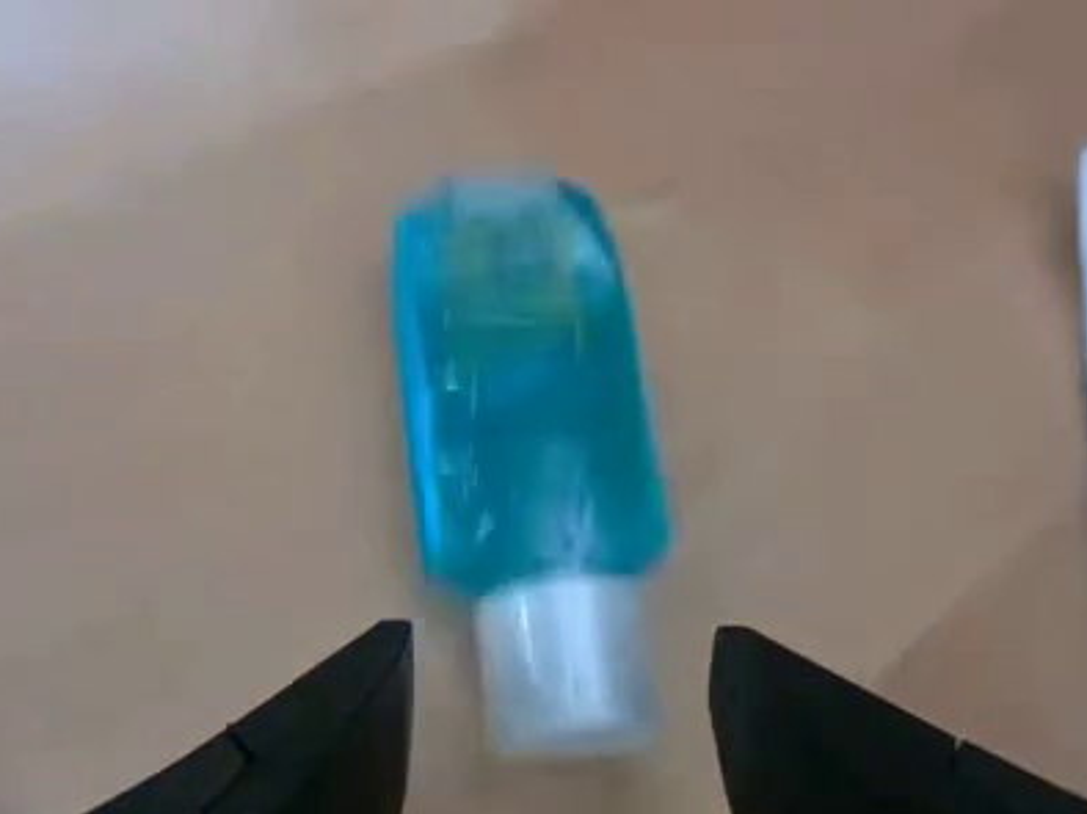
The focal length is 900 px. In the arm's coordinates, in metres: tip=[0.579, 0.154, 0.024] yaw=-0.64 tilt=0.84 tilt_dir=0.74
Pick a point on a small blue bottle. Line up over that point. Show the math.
Small blue bottle: at (533, 453)
Spot straight below the gripper: (551, 669)
Error right in the image ≈ -0.002 m
Error up in the image ≈ 0.031 m
Image right, in the arm's axes = (cos(yaw), sin(yaw)) = (cos(-0.64), sin(-0.64)) = (0.802, -0.597)
Image up, in the arm's axes = (-sin(yaw), cos(yaw)) = (0.597, 0.802)
Move = error right * image right + error up * image up = -0.002 * (0.802, -0.597) + 0.031 * (0.597, 0.802) = (0.017, 0.026) m
Target = tip + move = (0.579, 0.154) + (0.017, 0.026) = (0.596, 0.180) m
Distance to move = sqrt(0.017^2 + 0.026^2) = 0.031 m
Lined up before moving (within 0.02 m)? 0.031 >= 0.02, so no
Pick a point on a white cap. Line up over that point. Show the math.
White cap: at (564, 638)
Spot straight below the gripper: (551, 669)
Error right in the image ≈ 0.001 m
Error up in the image ≈ 0.005 m
Image right, in the arm's axes = (cos(yaw), sin(yaw)) = (cos(-0.64), sin(-0.64)) = (0.802, -0.597)
Image up, in the arm's axes = (-sin(yaw), cos(yaw)) = (0.597, 0.802)
Move = error right * image right + error up * image up = 0.001 * (0.802, -0.597) + 0.005 * (0.597, 0.802) = (0.004, 0.003) m
Target = tip + move = (0.579, 0.154) + (0.004, 0.003) = (0.583, 0.157) m
Distance to move = sqrt(0.004^2 + 0.003^2) = 0.005 m
Lined up before moving (within 0.02 m)? 0.005 < 0.02, so yes
